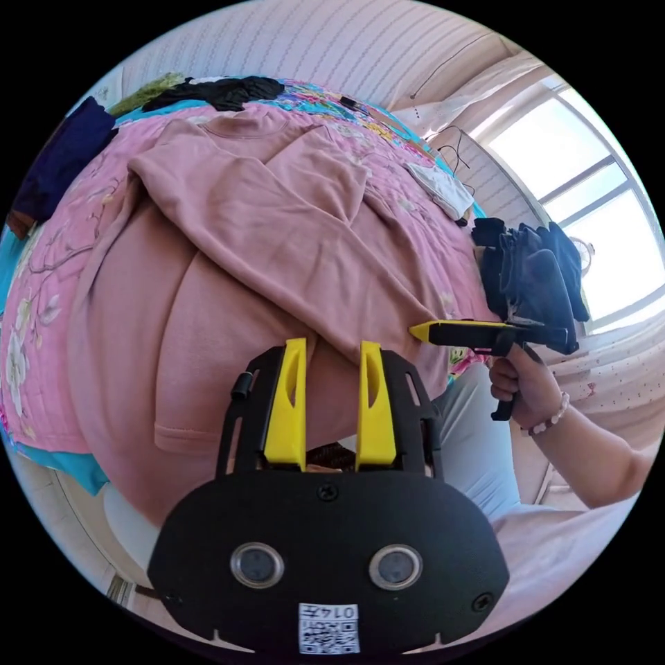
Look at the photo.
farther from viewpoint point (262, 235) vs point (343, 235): point (343, 235)
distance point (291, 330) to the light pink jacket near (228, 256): 0.109 m
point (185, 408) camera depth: 0.144 m
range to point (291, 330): 0.200 m
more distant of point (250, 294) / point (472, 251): point (472, 251)
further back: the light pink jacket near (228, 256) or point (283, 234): point (283, 234)
